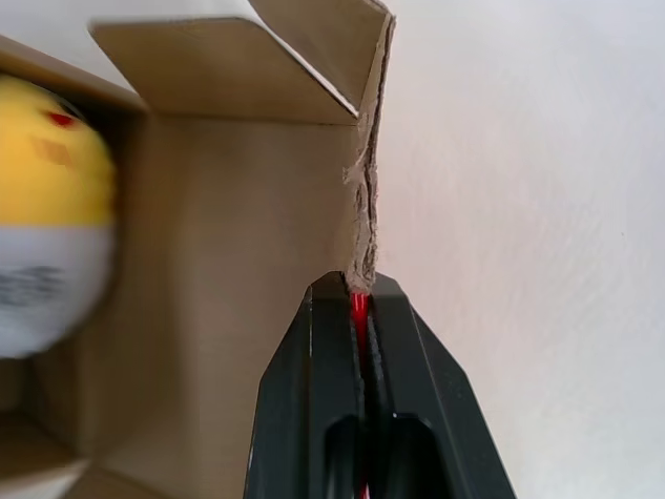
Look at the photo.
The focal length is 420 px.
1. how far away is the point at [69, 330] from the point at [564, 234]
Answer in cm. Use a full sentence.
The segment joining the point at [564, 234] and the point at [69, 330] has a length of 19.3 centimeters.
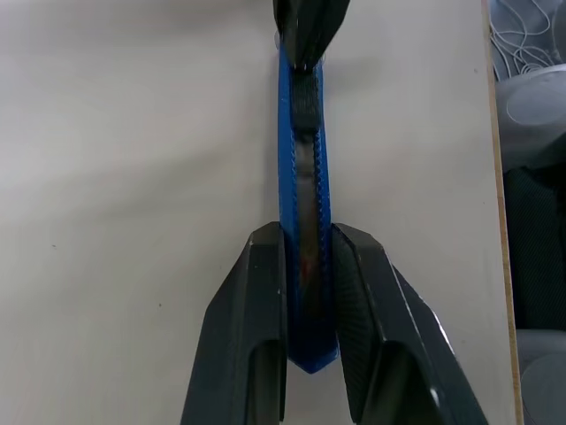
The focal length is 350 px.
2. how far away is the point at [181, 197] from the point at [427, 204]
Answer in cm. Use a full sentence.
The segment joining the point at [427, 204] and the point at [181, 197] has a length of 7.7 centimeters.
